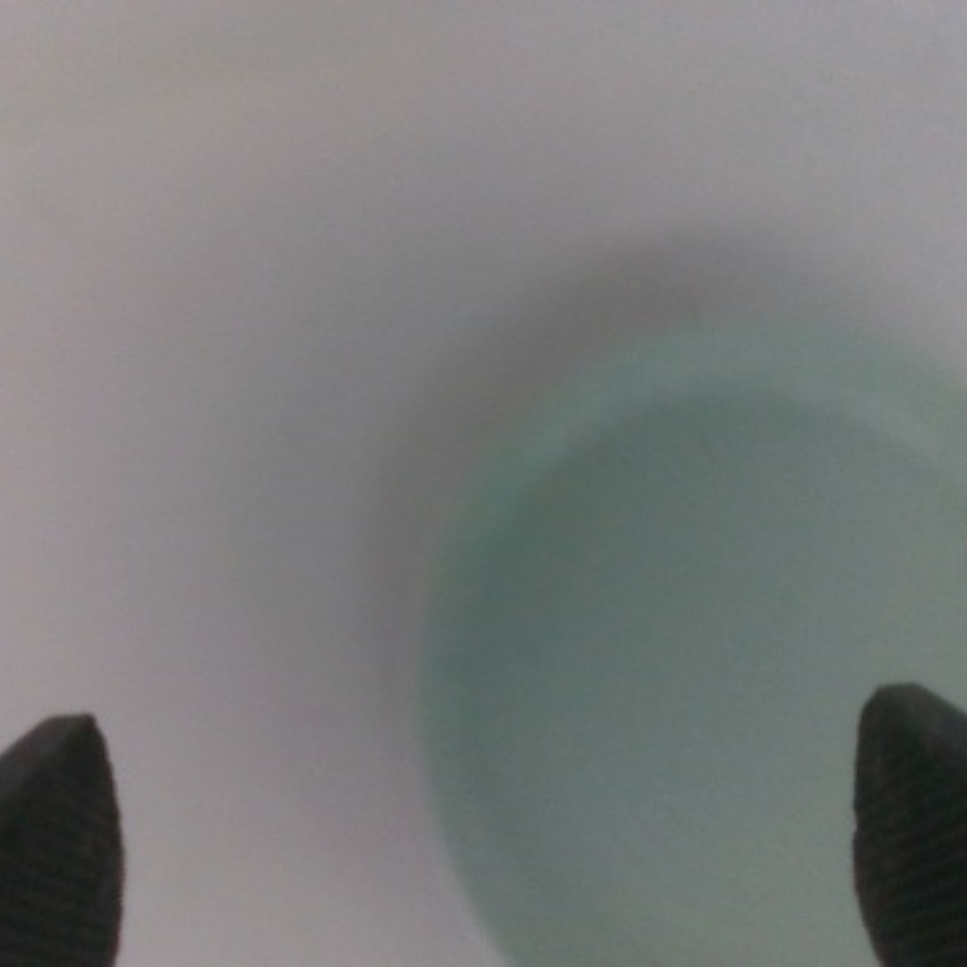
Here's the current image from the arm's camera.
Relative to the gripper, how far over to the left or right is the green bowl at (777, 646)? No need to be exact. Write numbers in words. Right eight centimetres
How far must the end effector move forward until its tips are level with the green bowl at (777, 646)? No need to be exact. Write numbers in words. Nineteen centimetres
